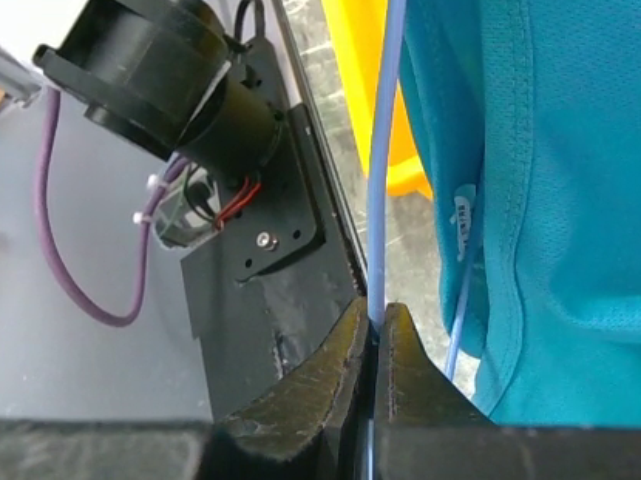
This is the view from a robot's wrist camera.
**please estimate depth for the point at (227,378)
Round it. Use a full sentence.**
The depth at the point at (227,378) is 39 cm.

**Check: the point at (244,128) nearer than 20 cm to camera?**
no

**Range to the point at (232,13)? Round it. Use a full sentence.**
The distance from the camera to the point at (232,13) is 53 cm.

**i need the depth for the point at (354,264)
Round it. Use a full sentence.**
The depth at the point at (354,264) is 37 cm.

**please estimate depth for the point at (340,327)
Round it. Use a full sentence.**
The point at (340,327) is at a depth of 13 cm.

**So how far is the point at (232,13) from the point at (340,327)? Round it. Use a full sentence.**
A straight line from the point at (232,13) to the point at (340,327) would be 46 cm long.

**For this image, determine the depth of the point at (56,221). Round it. Use a full sentence.**
The distance from the camera to the point at (56,221) comes out to 57 cm.

